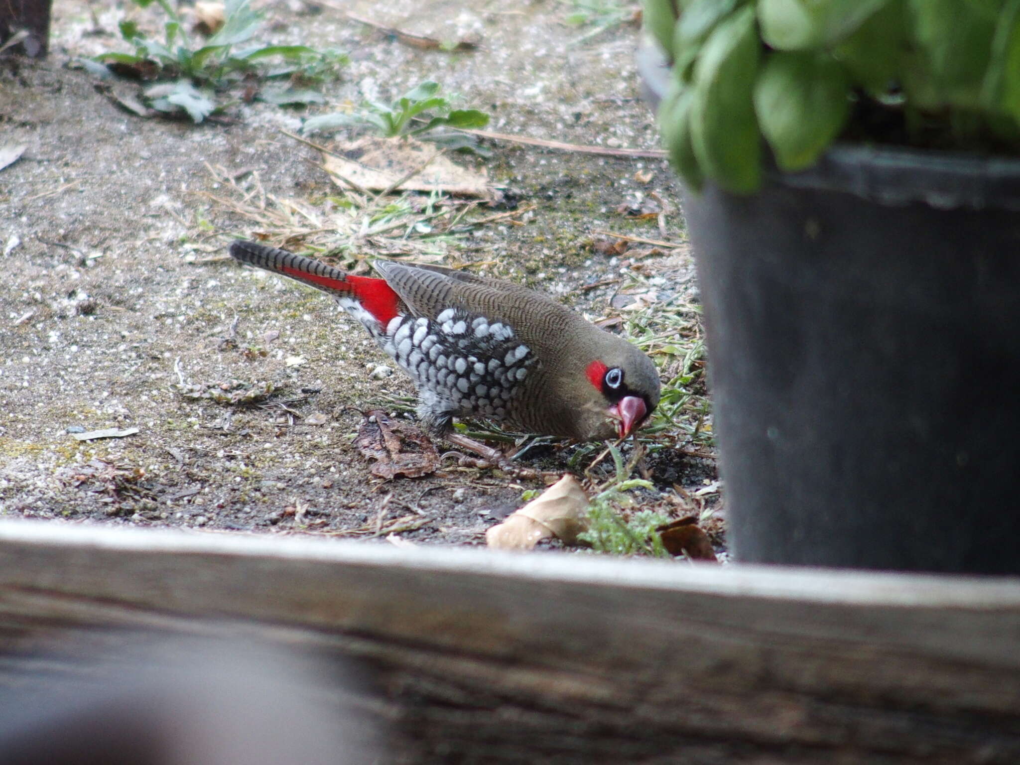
### What's the distance from my viewpoint to the small green plant at (410,117)? Measure in mm. No need to be exact.
430

### Estimate depth: the dried leaf at (402,167). Measure in mm. No need to be exact.
424

### So how long's the dried leaf at (402,167)? Measure in mm. No need to be exact.
45

